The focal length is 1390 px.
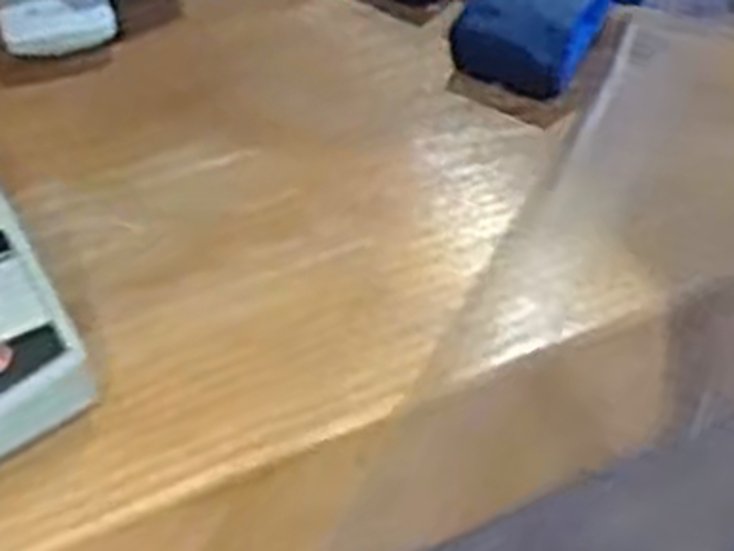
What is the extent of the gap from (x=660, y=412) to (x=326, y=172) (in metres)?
0.180

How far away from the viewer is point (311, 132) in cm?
64.5

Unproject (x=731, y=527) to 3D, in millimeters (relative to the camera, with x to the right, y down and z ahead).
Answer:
(352, 245, 1311)

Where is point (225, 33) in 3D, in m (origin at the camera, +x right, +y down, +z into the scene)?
(-0.068, -0.121, 0.712)

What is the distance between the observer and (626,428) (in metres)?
0.573

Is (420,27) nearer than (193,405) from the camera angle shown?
No

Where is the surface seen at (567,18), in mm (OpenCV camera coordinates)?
(96, -124, 659)

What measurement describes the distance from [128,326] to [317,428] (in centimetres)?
9.1

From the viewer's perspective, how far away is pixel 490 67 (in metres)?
0.659

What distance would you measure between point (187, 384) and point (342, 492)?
0.070 metres

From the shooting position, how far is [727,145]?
2.028 feet

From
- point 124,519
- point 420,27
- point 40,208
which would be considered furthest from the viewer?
point 420,27

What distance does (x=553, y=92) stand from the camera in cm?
65.5

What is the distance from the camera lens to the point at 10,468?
50.1 cm

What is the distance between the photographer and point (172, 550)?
0.506 metres

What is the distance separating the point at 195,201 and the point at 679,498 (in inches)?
33.11

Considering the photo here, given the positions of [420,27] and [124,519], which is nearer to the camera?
[124,519]

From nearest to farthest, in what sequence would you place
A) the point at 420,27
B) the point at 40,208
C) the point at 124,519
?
the point at 124,519
the point at 40,208
the point at 420,27

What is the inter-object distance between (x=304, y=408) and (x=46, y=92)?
0.775ft

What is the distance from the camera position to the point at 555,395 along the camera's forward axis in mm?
544

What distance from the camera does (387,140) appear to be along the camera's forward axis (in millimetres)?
639

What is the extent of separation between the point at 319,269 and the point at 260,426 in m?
0.087
